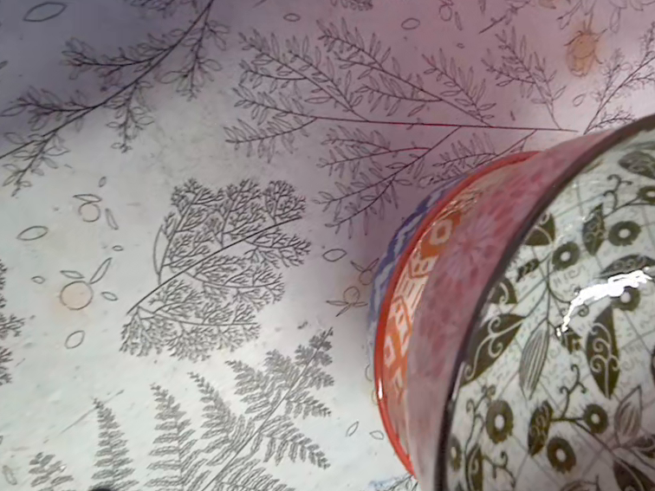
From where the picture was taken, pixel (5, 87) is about 0.186 m away.
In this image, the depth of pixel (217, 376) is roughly 0.226 m.
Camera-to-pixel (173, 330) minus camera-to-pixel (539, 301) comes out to 0.044 m.
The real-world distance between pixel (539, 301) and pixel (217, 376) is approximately 0.119 m.
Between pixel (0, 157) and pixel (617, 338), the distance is 0.197 m.
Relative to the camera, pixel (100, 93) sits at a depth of 0.194 m.
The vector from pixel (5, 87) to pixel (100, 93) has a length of 0.025 m.
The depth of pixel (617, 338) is 0.176 m.
